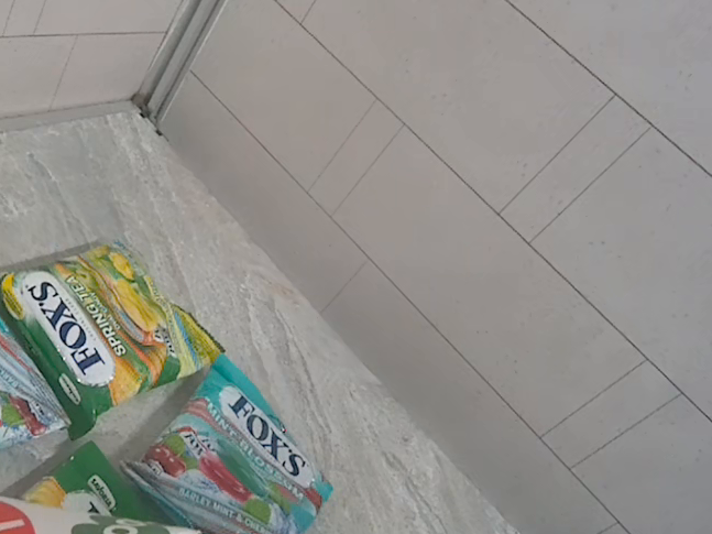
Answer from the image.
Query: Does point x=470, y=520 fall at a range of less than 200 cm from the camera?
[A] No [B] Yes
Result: B
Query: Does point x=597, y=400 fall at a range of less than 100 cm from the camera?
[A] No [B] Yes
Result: B
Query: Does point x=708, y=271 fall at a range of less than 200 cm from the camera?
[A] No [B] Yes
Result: B
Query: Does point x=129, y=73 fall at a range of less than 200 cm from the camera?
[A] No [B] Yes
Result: B
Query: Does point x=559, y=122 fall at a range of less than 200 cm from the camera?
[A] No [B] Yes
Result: B
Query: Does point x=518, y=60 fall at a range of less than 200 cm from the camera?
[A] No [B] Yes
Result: B
